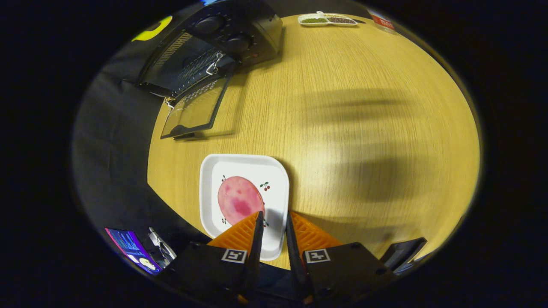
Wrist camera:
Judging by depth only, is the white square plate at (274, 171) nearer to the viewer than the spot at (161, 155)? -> Yes
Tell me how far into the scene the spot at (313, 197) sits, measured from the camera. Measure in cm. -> 15 cm
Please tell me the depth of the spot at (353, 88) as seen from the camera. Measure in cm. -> 13 cm
